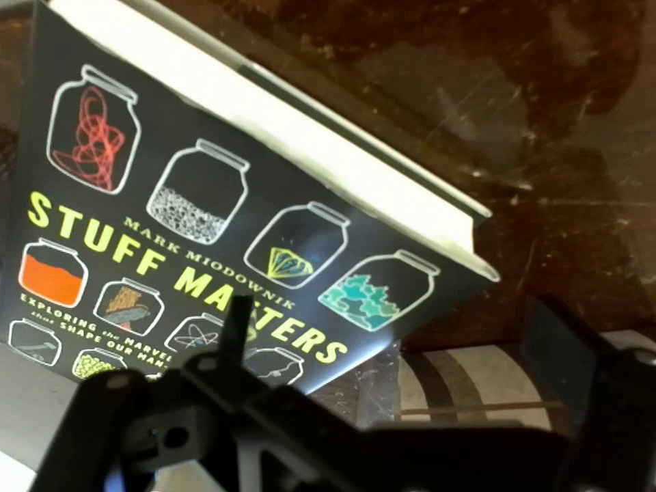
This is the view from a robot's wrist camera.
**Question:** please estimate depth for the black book at <212, 228>
(A) 6.5 in
(B) 4.6 in
(C) 3.2 in
**Answer:** A

**Question:** please estimate depth for the surface at <588, 182>
(A) 3.3 in
(B) 1.7 in
(C) 0.9 in
(D) 6.5 in
**Answer:** D

**Question:** please estimate depth for the surface at <503, 318>
(A) 8.7 in
(B) 3.4 in
(C) 5.4 in
(D) 2.1 in
**Answer:** A

**Question:** please estimate depth for the surface at <64, 382>
(A) 20.8 in
(B) 14.4 in
(C) 30.2 in
**Answer:** B

**Question:** please estimate depth for the surface at <537, 62>
(A) 5.4 in
(B) 1.2 in
(C) 2.6 in
(D) 0.6 in
**Answer:** A

**Question:** please estimate depth for the surface at <339, 67>
(A) 1.8 in
(B) 1.0 in
(C) 3.2 in
(D) 5.8 in
**Answer:** D

**Question:** Estimate the real-world distance between the black book at <212, 228> and the surface at <588, 182>.
(A) 1.9 in
(B) 4.8 in
(C) 3.0 in
**Answer:** B

